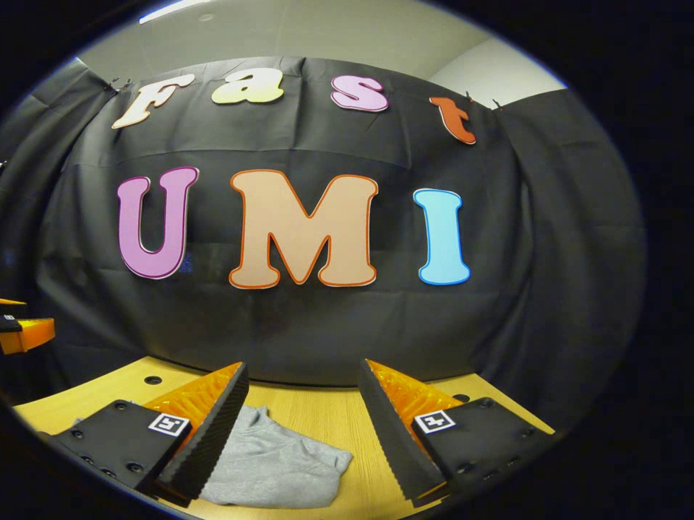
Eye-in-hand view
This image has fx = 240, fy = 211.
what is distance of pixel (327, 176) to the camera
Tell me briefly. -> 21.5 inches or so.
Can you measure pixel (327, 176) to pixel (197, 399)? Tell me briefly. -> approx 22.4 inches
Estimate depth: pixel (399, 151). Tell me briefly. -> It's 24.2 inches away.
